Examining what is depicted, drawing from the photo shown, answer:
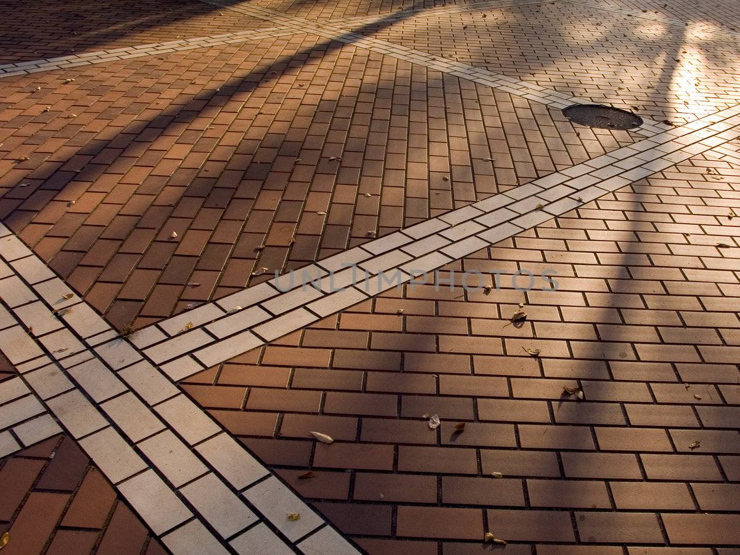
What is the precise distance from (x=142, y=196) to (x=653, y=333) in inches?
147

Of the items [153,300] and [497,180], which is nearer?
[153,300]

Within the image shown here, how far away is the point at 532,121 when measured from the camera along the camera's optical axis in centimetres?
662

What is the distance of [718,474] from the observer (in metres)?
2.86

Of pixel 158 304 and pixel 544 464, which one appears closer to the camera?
pixel 544 464

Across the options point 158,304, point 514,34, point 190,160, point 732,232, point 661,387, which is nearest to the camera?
point 661,387

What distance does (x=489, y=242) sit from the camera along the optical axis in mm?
4540

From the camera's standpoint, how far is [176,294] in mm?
4020

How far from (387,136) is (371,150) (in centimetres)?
39

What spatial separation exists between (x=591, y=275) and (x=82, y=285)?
318 centimetres

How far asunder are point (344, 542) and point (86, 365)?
1.70 meters

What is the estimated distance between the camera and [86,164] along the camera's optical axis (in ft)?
18.1

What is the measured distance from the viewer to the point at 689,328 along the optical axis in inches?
148

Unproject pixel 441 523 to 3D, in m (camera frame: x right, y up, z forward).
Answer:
(0.29, -1.01, 2.67)

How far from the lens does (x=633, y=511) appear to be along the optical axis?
8.88 ft

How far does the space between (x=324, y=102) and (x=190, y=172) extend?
6.72 ft

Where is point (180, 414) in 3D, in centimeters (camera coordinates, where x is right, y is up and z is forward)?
(-89, -65, 318)

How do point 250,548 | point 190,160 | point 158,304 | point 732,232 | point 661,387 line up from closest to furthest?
point 250,548
point 661,387
point 158,304
point 732,232
point 190,160

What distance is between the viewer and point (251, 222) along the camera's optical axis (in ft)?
15.6

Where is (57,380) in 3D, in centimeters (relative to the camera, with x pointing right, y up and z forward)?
(-154, -51, 335)

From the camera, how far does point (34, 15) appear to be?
32.4 ft

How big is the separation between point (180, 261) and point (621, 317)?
278 cm

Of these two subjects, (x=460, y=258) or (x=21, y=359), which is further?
(x=460, y=258)
